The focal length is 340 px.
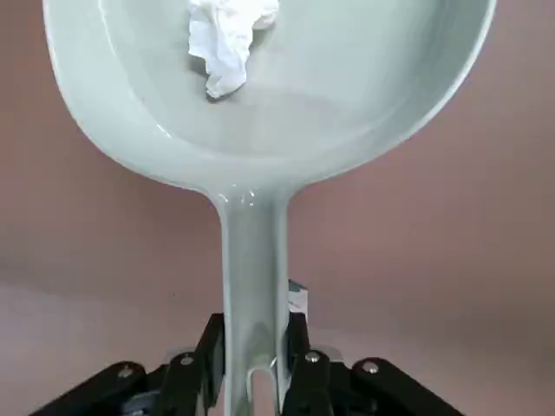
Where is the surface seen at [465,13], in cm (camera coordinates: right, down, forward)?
(8.9, -9.4, 15.9)

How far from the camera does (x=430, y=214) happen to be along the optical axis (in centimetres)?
44.3

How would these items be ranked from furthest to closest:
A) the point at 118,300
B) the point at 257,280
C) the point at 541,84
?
1. the point at 118,300
2. the point at 541,84
3. the point at 257,280

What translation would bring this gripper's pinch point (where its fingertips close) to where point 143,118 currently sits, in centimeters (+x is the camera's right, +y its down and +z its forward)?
(-7.0, -10.8, 3.9)

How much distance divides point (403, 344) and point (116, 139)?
0.473 m

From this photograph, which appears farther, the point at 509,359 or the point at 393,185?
the point at 509,359

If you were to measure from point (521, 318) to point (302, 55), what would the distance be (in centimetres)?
49.3

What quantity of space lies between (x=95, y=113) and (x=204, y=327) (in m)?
0.383

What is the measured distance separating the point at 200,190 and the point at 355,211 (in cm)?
32.2

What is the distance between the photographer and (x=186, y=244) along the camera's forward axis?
1.494 feet

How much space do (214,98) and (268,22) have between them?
5.6 cm

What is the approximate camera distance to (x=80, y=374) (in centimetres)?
49.7

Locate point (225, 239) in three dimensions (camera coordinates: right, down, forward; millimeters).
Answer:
(-24, 13, 148)

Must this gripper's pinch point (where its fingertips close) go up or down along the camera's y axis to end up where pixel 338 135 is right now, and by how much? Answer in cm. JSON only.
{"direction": "up", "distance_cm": 9.8}

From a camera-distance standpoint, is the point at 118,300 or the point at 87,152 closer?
the point at 87,152

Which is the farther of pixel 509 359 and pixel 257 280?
pixel 509 359

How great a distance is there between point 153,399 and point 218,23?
19.7cm

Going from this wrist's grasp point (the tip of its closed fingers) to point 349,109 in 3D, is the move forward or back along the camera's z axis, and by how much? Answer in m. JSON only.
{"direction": "forward", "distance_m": 0.043}

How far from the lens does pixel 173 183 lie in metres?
0.155

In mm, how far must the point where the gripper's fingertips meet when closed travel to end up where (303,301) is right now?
323

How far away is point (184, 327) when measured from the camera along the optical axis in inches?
18.98

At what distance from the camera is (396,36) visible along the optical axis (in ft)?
0.616

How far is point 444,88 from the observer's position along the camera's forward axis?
15.1 cm

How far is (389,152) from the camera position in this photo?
42.6 centimetres

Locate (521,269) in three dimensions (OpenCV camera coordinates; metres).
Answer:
(0.334, 0.083, 0.457)

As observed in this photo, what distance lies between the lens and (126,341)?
0.486 m

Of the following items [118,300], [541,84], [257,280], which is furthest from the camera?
[118,300]
